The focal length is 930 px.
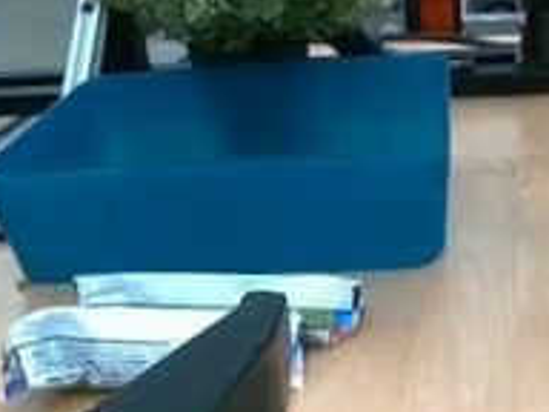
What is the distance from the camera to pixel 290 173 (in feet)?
1.53

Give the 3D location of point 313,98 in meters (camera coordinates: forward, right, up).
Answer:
(0.633, 0.028, 0.074)

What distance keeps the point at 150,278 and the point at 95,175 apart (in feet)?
0.22

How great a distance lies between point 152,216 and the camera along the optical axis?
1.612 feet

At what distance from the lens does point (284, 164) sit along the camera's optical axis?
0.46 m

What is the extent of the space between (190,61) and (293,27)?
0.13 meters

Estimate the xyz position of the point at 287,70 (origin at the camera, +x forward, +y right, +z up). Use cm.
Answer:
(62.8, 1.0, 9.3)

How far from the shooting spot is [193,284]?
0.44 metres

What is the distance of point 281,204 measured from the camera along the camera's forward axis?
47.6cm

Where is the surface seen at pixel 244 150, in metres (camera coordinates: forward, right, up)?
(0.658, -0.019, 0.040)

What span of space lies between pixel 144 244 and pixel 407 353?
0.16 meters

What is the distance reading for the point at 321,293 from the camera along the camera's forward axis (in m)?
0.43

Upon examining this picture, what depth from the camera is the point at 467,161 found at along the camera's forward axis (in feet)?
2.00

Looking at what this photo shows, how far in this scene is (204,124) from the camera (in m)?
0.66

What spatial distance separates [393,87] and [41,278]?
10.14 inches

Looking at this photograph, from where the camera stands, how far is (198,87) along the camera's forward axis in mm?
646
